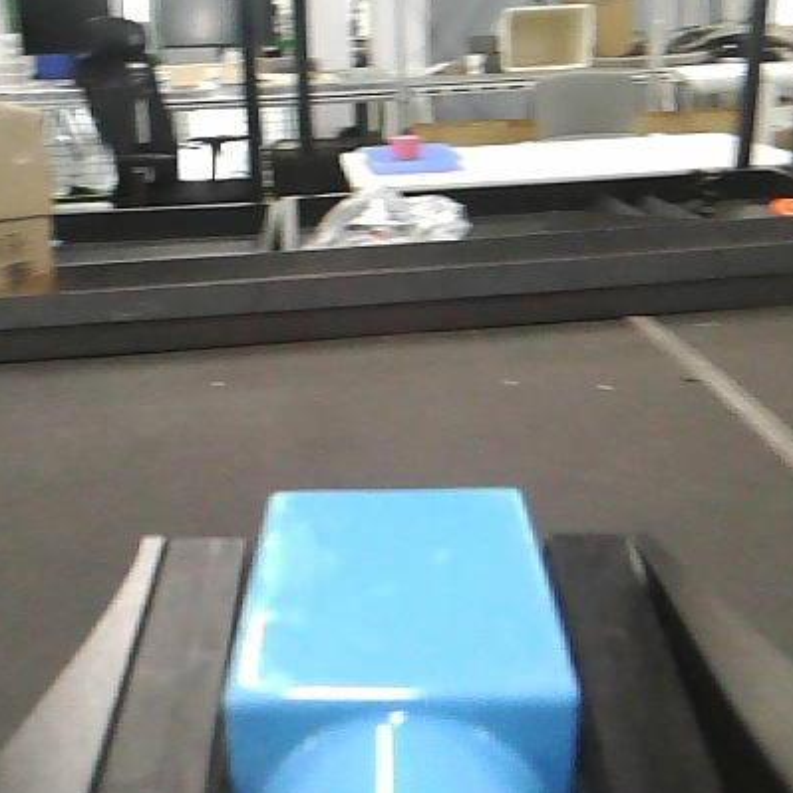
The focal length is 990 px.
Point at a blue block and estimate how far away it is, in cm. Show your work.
Location: (404, 690)
Endpoints: (231, 669), (573, 669)
Apparent size = 573 - 231 = 342 px
True size ≈ 2.9 cm
Depth = focal length × true size / apparent size = 990 × 2.9 / 342 = 8.4 cm
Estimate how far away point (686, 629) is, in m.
0.10
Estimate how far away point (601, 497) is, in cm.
75.7
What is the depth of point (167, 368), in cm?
105.1
